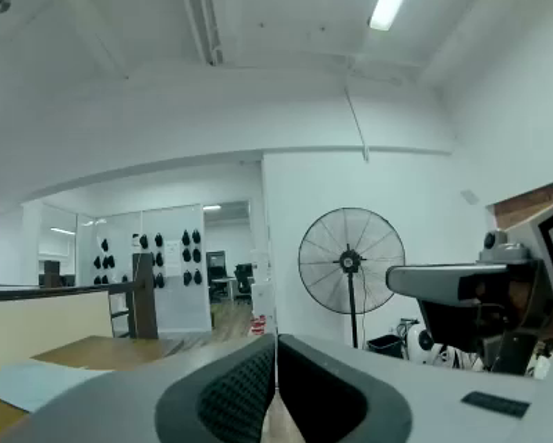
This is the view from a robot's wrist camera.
1. Depth check: which is nearer the camera, the surface at <277, 72> or the surface at <105, 194>?
the surface at <277, 72>
2. Depth check: which is nearer the camera, the surface at <132, 190> or the surface at <423, 348>?
the surface at <423, 348>
3. Depth check: which is nearer the camera, the surface at <105, 220> or the surface at <304, 179>?
the surface at <304, 179>
4. Tell me the distance between the camera and the surface at <214, 177>. Roughly is fine.
approx. 13 feet
5. Tell me the distance between the surface at <304, 179> and the surface at <214, 177>. Roughly is fine.
approx. 8 feet
